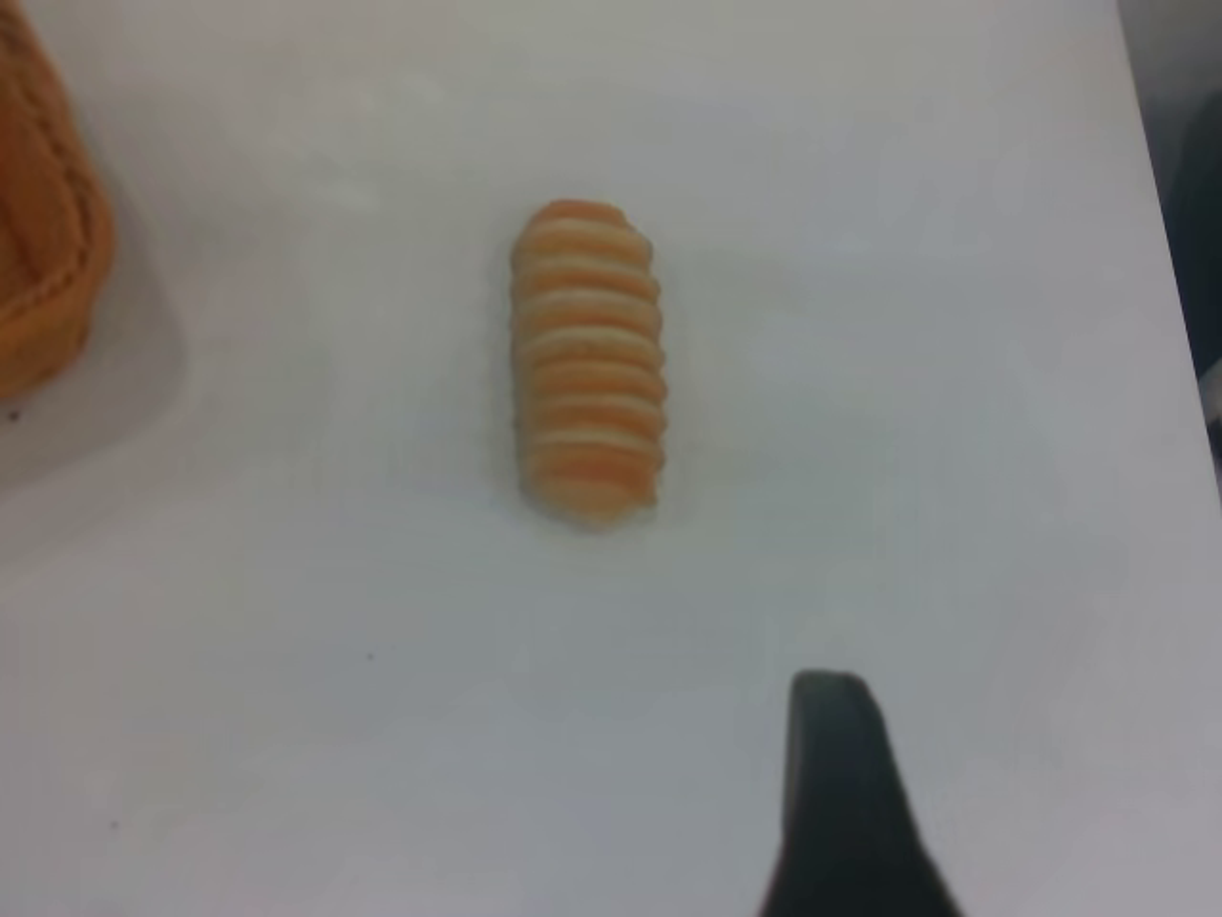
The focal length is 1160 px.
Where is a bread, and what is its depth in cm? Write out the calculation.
Location: (587, 319)
Edges: (514, 365), (663, 357)
Size in pixels = √((663 - 514)² + (365 - 357)²) = 149 px
Actual size ≈ 6.1 cm
Depth = focal length × actual size / size in pixels = 1160 × 6.1 / 149 = 47.5 cm
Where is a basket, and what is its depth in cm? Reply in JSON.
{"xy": [58, 234], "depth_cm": 46.8}
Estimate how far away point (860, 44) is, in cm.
60.7
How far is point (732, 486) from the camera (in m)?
0.49
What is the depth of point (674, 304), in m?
0.53
